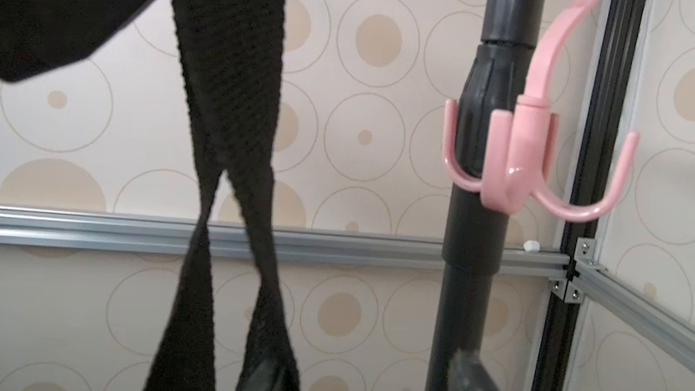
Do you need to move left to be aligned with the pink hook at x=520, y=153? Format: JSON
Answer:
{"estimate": false}
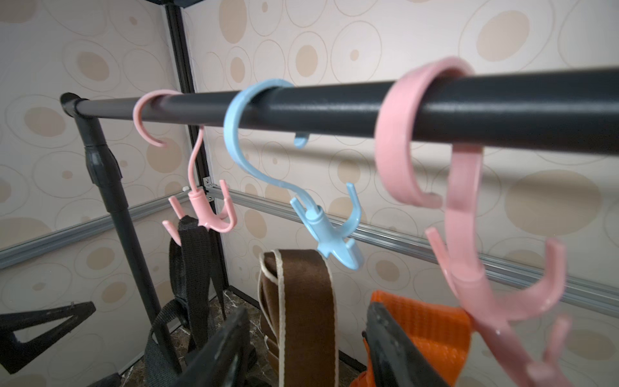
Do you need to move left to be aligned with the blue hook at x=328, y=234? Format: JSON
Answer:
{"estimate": false}
